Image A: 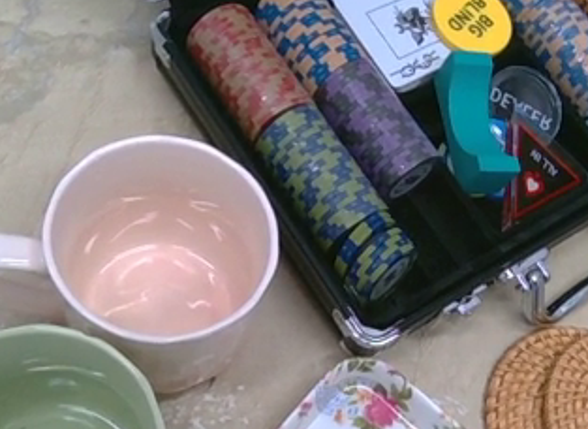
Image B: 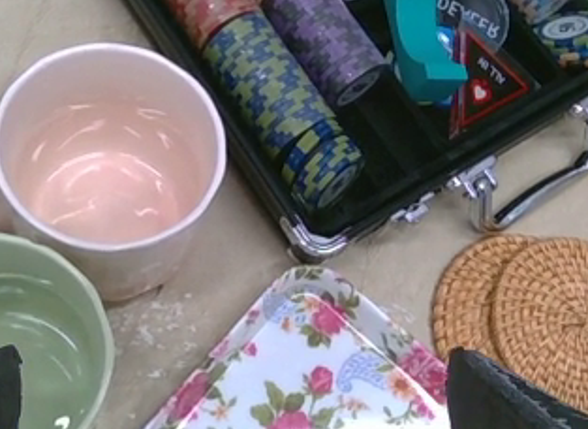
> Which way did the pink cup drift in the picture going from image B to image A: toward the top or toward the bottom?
toward the bottom
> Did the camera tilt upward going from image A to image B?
no
